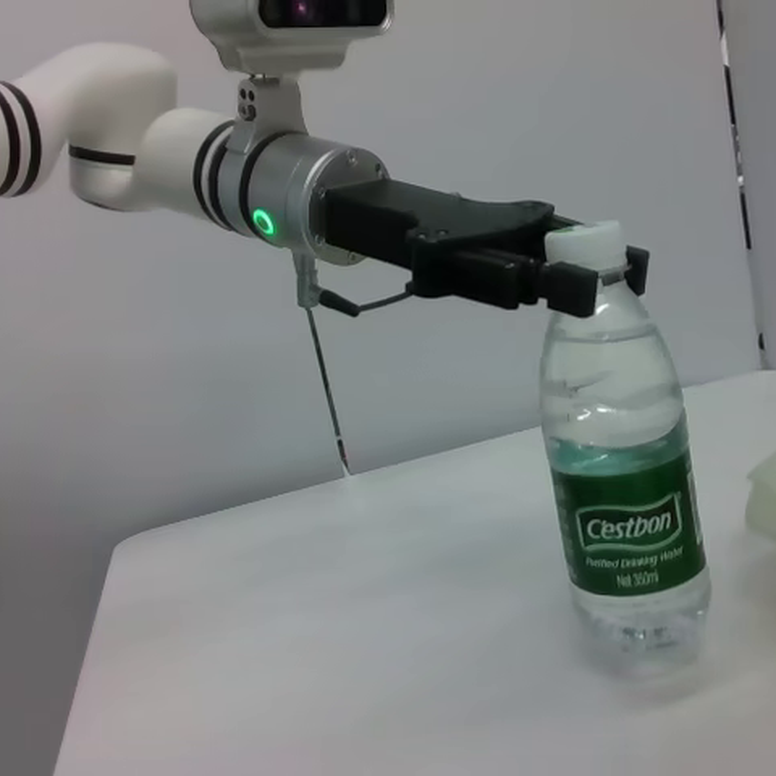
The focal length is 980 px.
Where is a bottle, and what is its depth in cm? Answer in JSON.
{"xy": [610, 388], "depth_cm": 40.7}
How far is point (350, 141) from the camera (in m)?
0.830
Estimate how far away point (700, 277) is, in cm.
91.6
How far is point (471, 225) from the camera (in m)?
0.412
